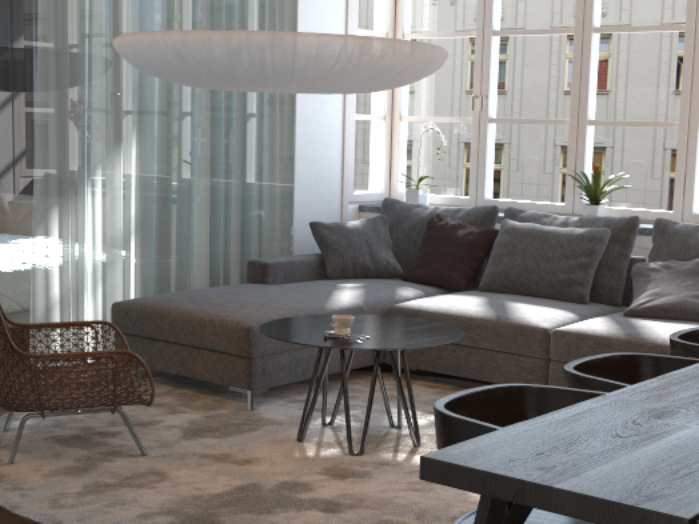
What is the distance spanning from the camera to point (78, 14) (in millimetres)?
5835

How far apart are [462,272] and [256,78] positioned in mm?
2125

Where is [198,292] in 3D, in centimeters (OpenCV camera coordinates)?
(-77, 16, 605)

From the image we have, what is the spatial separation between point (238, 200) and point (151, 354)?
1.36 m

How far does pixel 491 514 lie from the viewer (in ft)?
7.43

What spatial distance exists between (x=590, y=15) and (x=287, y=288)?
2410mm

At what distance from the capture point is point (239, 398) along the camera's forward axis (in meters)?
5.60

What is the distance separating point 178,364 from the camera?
563cm

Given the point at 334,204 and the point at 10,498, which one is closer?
the point at 10,498

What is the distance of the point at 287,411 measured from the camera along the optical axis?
5.34 meters

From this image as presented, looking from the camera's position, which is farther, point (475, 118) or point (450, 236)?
point (475, 118)

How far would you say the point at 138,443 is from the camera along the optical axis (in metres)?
4.56

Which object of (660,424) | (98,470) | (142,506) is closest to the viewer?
(660,424)

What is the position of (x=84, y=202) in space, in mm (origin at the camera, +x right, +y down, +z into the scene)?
(-1325, -298, 5960)

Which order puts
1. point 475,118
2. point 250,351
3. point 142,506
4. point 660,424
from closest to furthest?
point 660,424 → point 142,506 → point 250,351 → point 475,118

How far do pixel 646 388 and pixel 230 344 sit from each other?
9.21 ft

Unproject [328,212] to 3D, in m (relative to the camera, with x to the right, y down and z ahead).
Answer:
(-0.13, -0.31, 7.43)

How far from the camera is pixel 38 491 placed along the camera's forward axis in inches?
161

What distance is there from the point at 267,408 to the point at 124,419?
984 millimetres

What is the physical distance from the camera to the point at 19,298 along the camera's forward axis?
571 centimetres

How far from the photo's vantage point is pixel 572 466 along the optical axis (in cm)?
217

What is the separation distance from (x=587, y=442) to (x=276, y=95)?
4.90 metres

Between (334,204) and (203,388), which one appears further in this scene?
(334,204)
